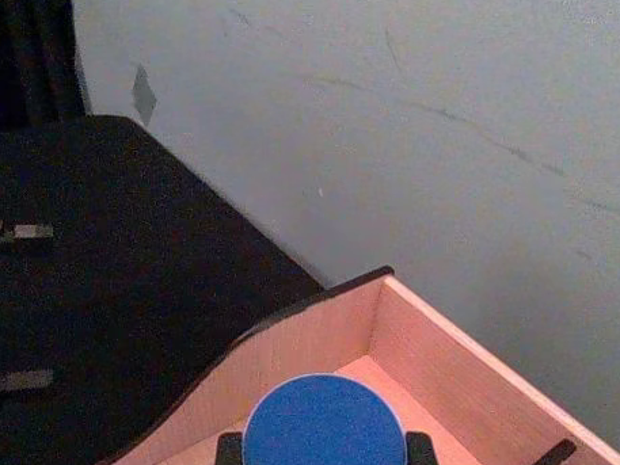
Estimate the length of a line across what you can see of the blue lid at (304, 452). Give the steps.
True span ≈ 4.6 cm
Edges: (243, 452), (404, 452)
Apparent span = 404 − 243 = 161 px
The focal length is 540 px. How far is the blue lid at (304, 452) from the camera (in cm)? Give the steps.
Distance = focal length × true span / apparent span = 540 × 4.6 / 161 = 15.4 cm
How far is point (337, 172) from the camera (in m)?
0.41
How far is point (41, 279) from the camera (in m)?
0.45
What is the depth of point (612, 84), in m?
0.23
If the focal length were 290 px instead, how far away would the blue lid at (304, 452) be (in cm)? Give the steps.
Distance = focal length × true span / apparent span = 290 × 4.6 / 161 = 8.3 cm
